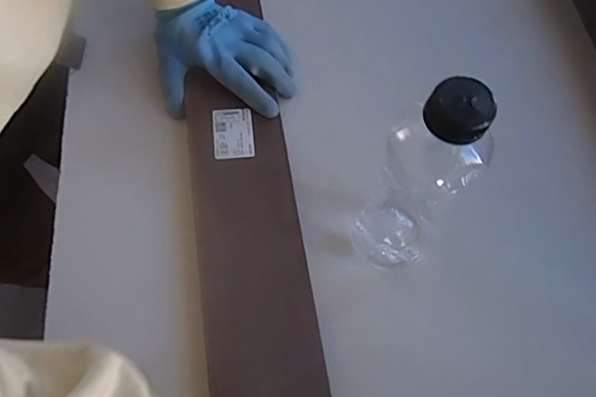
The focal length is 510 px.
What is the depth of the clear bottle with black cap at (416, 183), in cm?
39.8
